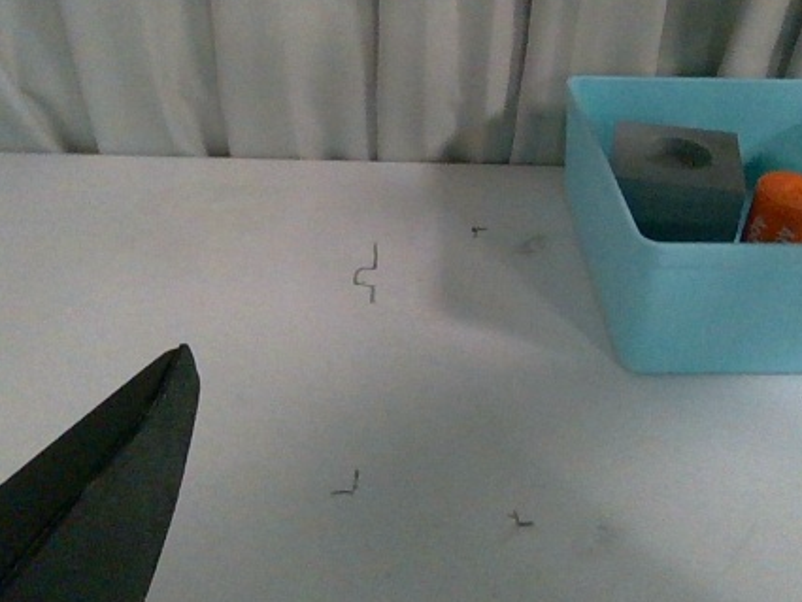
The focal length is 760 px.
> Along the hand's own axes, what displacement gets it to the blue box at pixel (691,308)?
0.145 metres right, 0.198 metres down, 0.259 metres forward
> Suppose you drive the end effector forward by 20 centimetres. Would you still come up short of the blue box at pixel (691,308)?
yes
